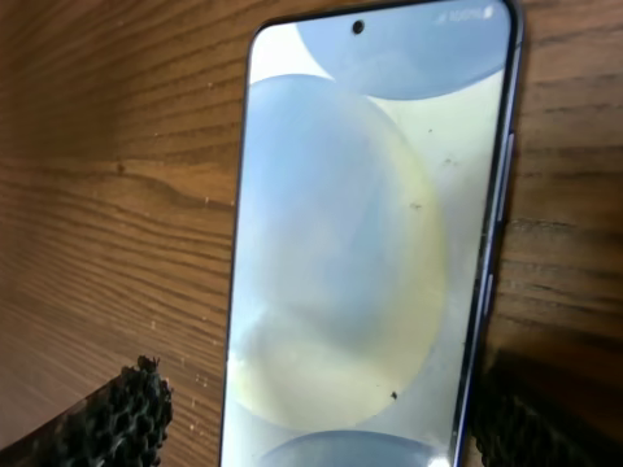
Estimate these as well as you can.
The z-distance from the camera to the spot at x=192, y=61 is 14.9 centimetres.
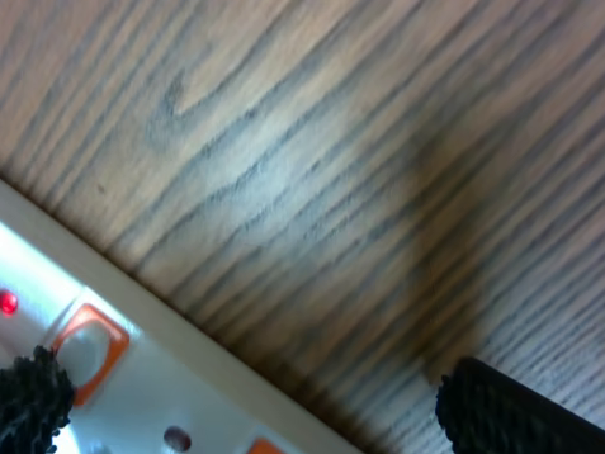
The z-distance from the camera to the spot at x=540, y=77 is 9.8 centimetres.
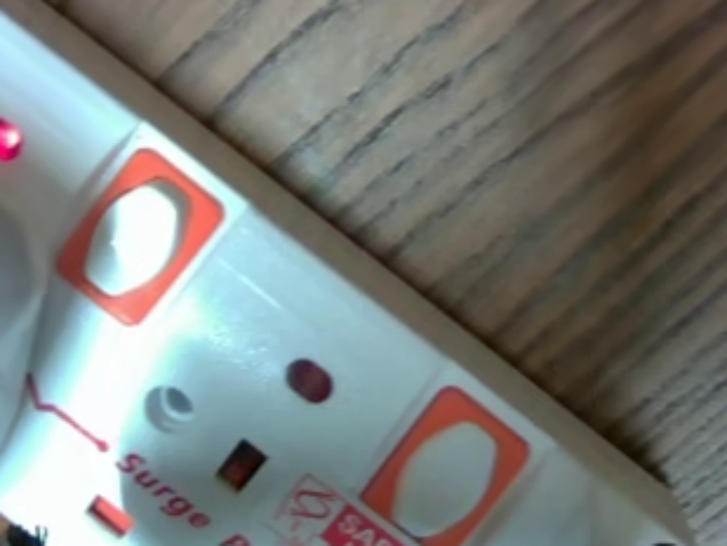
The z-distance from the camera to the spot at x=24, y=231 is 9.4 centimetres.
